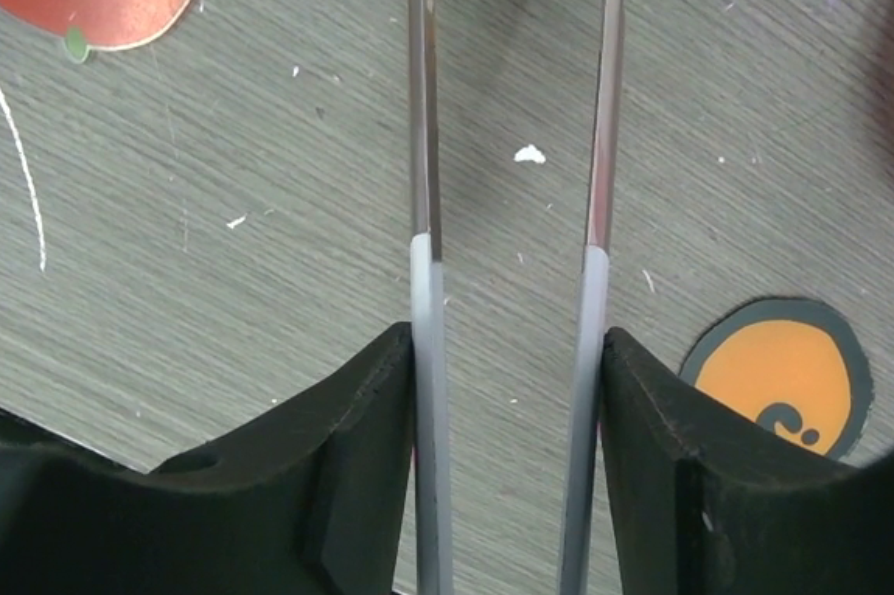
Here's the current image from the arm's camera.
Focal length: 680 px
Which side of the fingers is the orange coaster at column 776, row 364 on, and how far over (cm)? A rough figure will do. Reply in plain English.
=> Probably 10 cm right.
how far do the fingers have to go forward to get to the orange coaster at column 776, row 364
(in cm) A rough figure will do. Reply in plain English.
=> 5 cm ahead.
